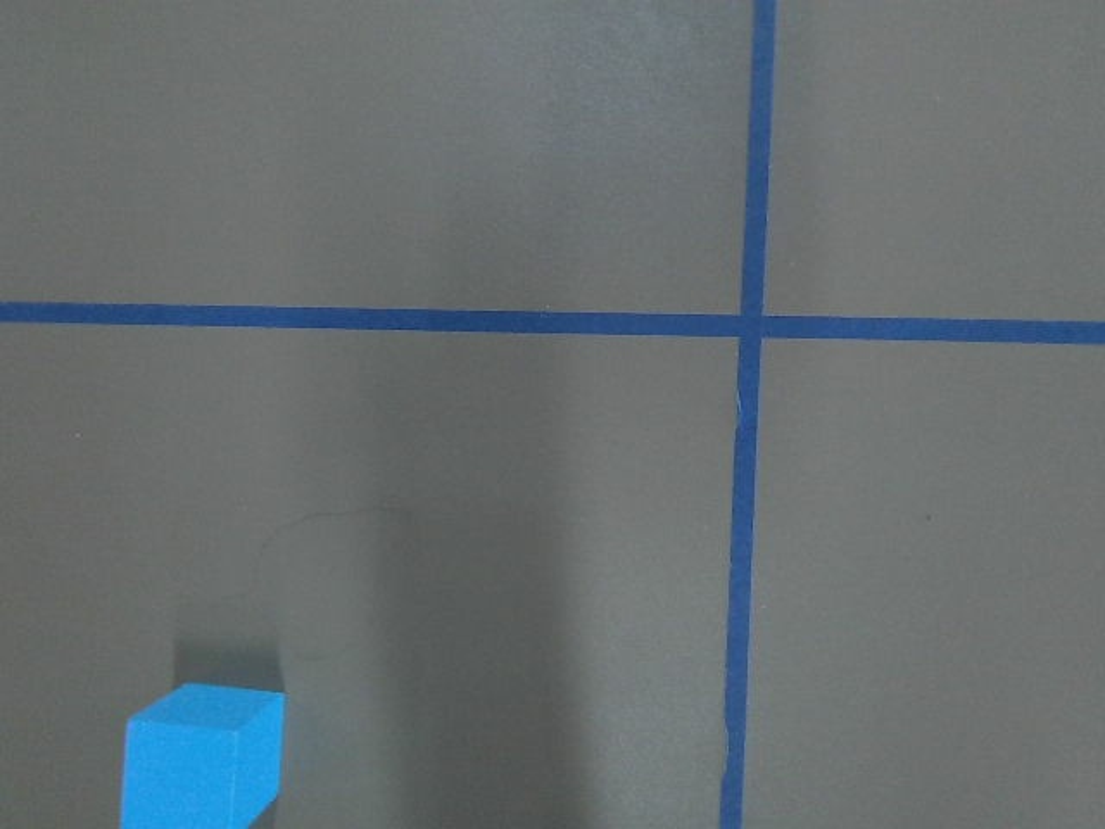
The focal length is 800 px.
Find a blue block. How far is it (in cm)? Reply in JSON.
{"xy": [201, 769], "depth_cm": 33.8}
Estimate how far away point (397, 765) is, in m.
0.38
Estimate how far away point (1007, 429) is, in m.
0.37
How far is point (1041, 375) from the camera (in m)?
0.37
